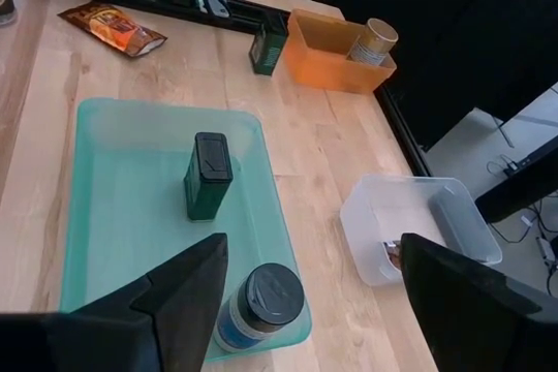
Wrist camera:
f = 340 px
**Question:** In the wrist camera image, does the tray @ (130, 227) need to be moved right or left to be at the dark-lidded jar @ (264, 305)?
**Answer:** right

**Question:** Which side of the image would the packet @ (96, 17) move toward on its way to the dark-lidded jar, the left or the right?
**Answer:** right

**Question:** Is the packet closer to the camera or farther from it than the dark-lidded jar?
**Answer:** farther

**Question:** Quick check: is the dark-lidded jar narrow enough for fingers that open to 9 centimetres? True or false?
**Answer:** True.

